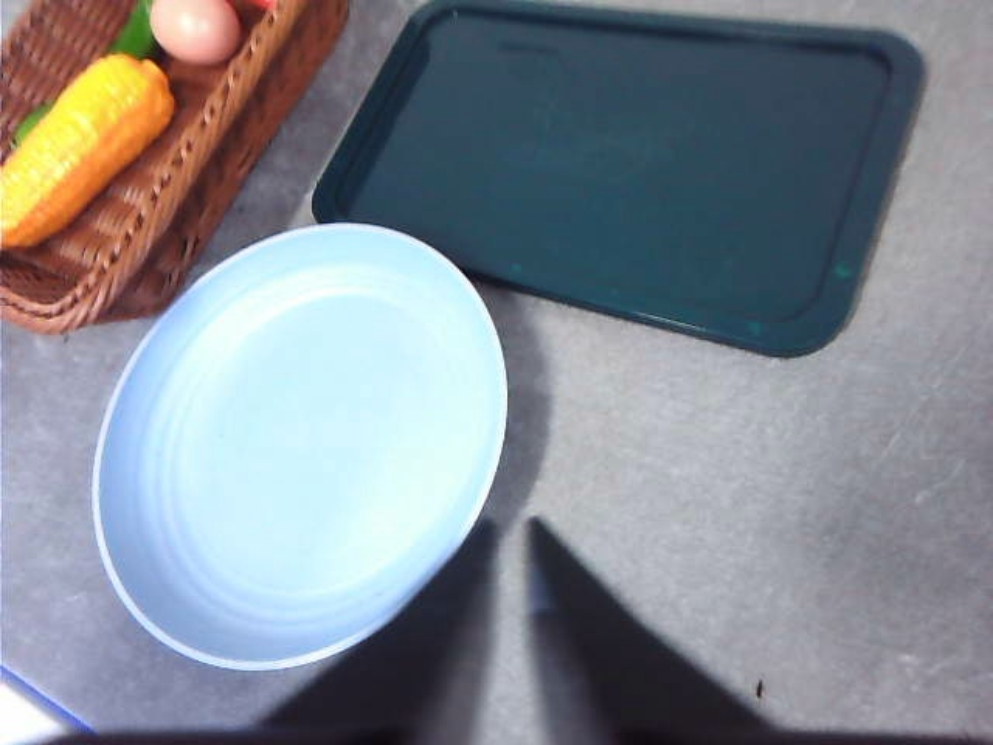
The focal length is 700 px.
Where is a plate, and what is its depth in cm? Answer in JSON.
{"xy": [301, 436], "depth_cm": 33.0}
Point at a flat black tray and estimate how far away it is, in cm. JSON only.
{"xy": [622, 154], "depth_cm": 33.5}
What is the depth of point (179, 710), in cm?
29.8
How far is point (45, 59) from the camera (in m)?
0.427
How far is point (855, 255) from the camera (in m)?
0.283
